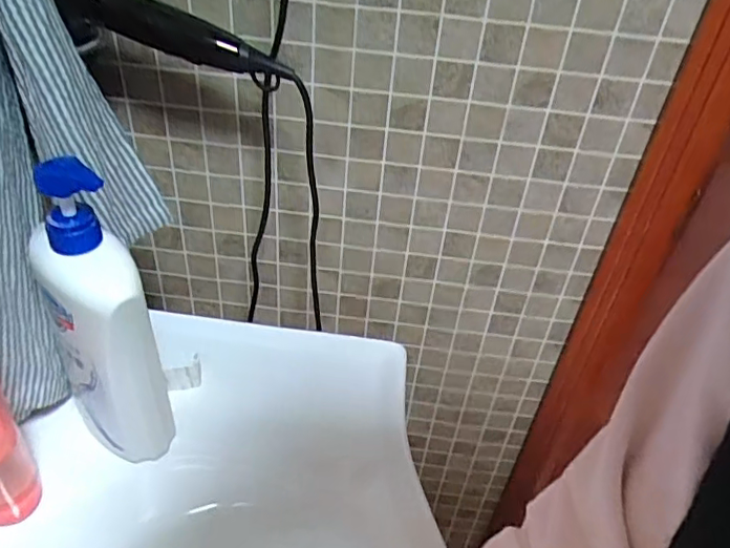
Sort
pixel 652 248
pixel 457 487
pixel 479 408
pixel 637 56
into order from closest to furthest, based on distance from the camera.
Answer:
pixel 637 56
pixel 652 248
pixel 479 408
pixel 457 487

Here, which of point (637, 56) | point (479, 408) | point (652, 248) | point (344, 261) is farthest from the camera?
point (479, 408)

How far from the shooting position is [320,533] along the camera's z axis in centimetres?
55.4

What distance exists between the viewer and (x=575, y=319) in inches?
32.13

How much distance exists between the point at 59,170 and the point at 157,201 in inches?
5.44

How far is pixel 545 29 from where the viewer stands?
59.6cm

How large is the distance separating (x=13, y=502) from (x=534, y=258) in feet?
1.97

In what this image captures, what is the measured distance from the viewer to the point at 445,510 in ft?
3.71

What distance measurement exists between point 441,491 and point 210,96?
2.596 feet

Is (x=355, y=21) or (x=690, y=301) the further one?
(x=355, y=21)

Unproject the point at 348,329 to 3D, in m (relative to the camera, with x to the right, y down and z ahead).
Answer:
(-0.023, 0.079, 0.873)

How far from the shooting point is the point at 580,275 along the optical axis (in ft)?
2.57

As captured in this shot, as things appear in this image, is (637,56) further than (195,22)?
Yes

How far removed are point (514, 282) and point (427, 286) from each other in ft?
0.37

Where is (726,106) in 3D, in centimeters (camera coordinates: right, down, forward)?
(35.8, -16.6, 60.7)

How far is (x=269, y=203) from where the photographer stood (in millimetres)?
749

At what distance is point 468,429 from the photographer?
1.01 meters

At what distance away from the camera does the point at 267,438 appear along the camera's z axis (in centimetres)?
63.8

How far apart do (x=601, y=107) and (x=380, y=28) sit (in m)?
0.24

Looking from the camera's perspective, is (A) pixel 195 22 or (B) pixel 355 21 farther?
(B) pixel 355 21

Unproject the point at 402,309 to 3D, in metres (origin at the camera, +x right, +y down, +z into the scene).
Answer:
(0.051, 0.048, 0.844)

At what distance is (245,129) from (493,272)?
35.3 centimetres

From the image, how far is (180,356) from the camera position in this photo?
26.67 inches
